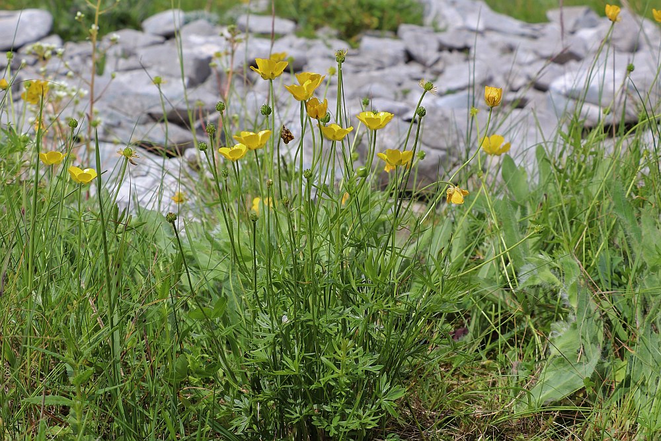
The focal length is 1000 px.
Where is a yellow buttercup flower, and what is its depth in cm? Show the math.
Location: (305, 85)
Edges: (292, 94), (325, 75)
Apparent size = √((325 − 292)² + (94 − 75)²) = 38 px
Physical size ≈ 3.1 cm
Distance from the camera = focal length × physical size ÷ apparent size = 1000 × 3.1 ÷ 38 = 81.6 cm
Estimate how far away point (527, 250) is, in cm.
104.0
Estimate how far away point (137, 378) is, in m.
0.842
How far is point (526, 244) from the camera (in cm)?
104.7
